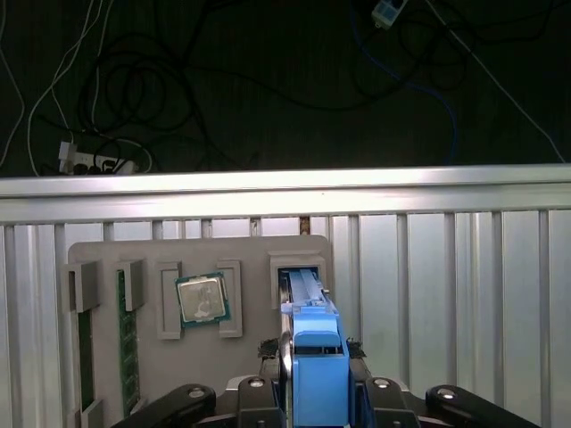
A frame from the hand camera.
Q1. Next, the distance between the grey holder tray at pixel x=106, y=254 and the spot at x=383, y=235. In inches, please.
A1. 9

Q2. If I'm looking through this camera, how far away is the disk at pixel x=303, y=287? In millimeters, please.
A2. 192

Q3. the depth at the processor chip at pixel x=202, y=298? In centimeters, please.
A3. 26

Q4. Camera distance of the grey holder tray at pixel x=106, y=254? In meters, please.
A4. 0.27

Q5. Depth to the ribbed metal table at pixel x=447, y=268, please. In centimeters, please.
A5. 29

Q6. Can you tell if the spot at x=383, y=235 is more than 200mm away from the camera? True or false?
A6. True.

